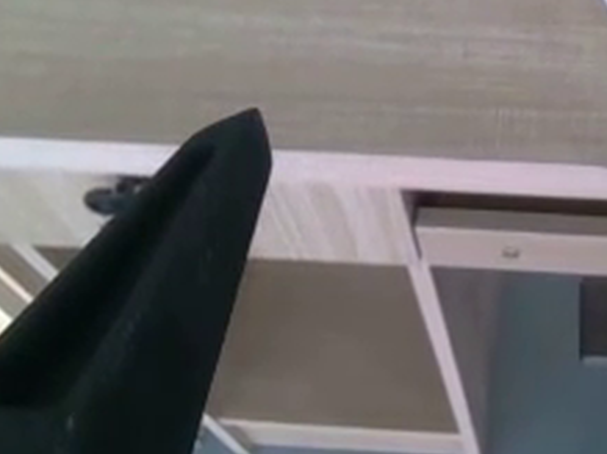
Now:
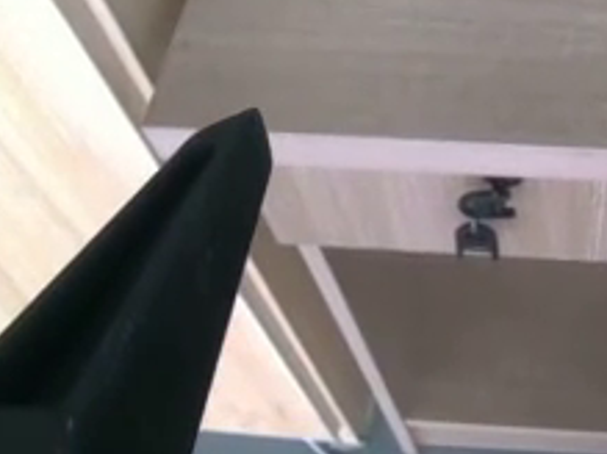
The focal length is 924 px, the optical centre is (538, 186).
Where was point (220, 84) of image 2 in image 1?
out of view
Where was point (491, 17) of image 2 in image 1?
[119, 19]
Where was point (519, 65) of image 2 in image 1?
[132, 64]
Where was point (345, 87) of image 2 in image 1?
out of view
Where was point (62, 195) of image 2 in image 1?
out of view
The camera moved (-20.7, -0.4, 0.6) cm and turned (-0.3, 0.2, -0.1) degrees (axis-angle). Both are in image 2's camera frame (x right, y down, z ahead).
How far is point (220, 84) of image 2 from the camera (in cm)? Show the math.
In image 1: out of view, so can't triangulate
Depth by eye ≈ 46.9 cm
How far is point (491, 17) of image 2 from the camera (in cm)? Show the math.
In image 1: (119, 19)
Lens distortion: small
Corrected for the turn = (119, 19) rotated by (0.3, -0.2, 0.1) degrees = (115, 13)
Shift in x = 115 - 491 = -376 px
Pixels from centre = 115 - 538 = -423 px
Depth = (focal length * move right - pixels from centre * move ahead) / shift = (924 * (-20.7) - (-423) * 0.6) / (-376) = (-19126.8 - (-253.8)) / (-376) = -18873 / (-376) = 50.2 cm
